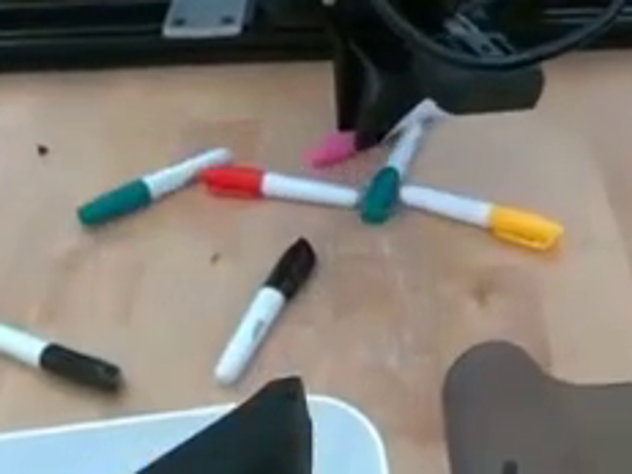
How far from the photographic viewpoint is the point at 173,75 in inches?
22.78

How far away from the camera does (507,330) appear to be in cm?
38.5

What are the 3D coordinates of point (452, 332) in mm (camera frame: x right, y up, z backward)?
(61, -42, -387)

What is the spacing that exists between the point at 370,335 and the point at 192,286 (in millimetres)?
92

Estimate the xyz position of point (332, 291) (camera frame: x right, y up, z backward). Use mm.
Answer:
(9, -26, -414)

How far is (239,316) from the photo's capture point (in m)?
0.407

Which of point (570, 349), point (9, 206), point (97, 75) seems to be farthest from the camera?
point (97, 75)

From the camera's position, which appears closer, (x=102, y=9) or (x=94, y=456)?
(x=94, y=456)

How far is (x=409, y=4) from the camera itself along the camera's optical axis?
0.393 m

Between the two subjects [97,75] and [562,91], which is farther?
[97,75]

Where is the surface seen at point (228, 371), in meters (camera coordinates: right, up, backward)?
(-0.035, -0.056, -0.377)

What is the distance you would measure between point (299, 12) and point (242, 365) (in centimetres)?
15.6

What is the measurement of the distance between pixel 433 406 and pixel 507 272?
0.088 metres

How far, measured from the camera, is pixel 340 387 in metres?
0.370

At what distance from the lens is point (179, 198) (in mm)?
479

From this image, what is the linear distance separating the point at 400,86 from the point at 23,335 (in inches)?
8.27

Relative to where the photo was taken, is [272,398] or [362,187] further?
[362,187]

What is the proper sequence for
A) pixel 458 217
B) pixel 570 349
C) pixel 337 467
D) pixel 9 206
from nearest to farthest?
pixel 337 467 < pixel 570 349 < pixel 458 217 < pixel 9 206

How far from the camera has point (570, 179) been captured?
46.2cm

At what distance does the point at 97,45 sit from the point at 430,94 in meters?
0.286

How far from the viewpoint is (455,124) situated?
0.510m

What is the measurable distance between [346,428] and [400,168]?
236mm

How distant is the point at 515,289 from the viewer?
1.325 ft
